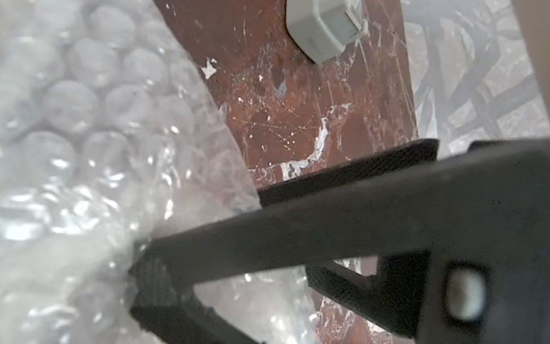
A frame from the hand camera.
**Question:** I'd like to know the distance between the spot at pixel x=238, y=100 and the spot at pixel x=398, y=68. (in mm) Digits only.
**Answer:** 336

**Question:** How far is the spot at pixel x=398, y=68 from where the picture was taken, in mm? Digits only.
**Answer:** 543

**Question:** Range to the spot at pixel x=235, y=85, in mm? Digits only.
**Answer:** 261

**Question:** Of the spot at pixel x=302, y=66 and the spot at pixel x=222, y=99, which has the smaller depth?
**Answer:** spot at pixel x=222, y=99

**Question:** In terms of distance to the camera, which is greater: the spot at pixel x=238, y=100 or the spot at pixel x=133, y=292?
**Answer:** spot at pixel x=238, y=100

